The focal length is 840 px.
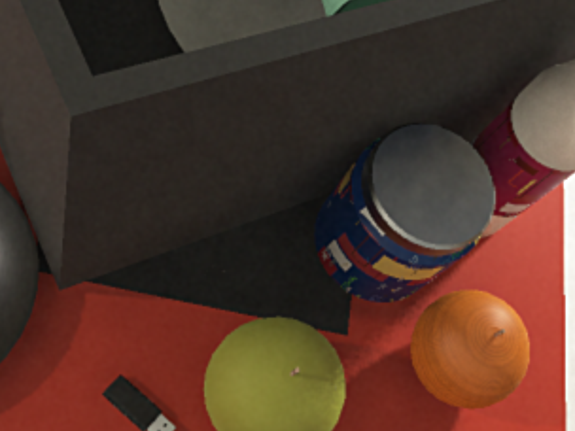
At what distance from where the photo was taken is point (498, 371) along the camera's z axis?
49.8 centimetres

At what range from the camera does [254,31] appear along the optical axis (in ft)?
2.015

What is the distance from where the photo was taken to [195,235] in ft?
1.755

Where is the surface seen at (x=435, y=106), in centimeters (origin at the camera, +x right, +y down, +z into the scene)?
(9.1, -6.7, 51.2)

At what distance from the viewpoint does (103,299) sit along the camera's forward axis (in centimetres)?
51.8

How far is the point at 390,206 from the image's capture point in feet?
1.560

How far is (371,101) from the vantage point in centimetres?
45.0

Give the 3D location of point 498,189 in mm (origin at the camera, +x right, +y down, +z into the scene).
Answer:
(137, -17, 542)

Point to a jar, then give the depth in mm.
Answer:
[405, 212], 477 mm

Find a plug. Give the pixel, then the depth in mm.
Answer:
(139, 409), 491 mm

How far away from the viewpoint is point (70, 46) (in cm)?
32.9

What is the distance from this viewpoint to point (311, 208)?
0.579m
